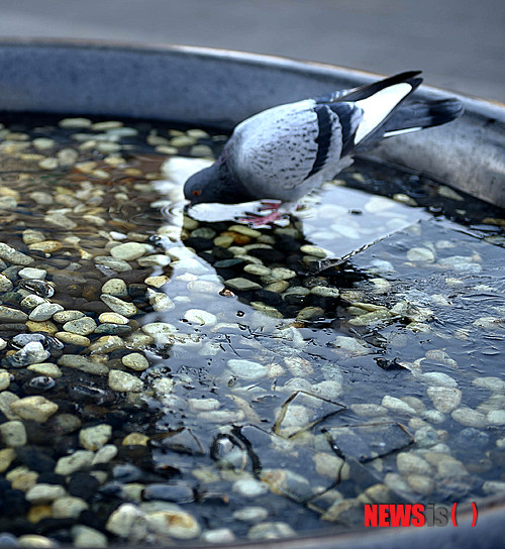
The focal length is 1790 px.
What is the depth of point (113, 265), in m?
1.597
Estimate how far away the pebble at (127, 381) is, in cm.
145.4
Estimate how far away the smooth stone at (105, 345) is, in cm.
149.3
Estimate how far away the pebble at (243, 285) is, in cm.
158.3
